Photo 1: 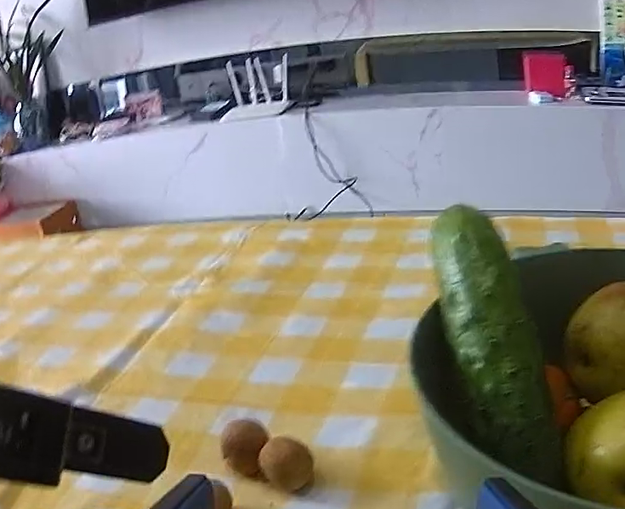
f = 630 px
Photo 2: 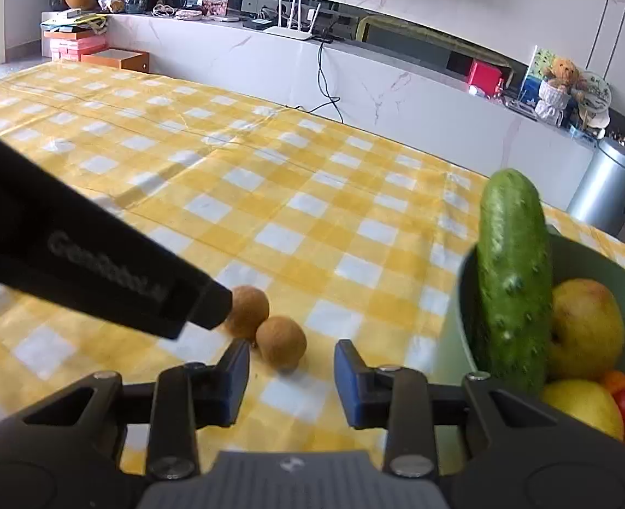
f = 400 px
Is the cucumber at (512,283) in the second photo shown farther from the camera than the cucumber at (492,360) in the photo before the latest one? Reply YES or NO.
NO.
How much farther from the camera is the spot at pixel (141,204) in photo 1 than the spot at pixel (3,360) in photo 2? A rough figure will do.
1.9 m.
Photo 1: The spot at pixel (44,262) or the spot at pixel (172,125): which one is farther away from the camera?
The spot at pixel (172,125).
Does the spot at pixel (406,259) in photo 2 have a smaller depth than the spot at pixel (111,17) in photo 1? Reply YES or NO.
YES.
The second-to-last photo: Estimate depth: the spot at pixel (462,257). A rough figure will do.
0.3 m.
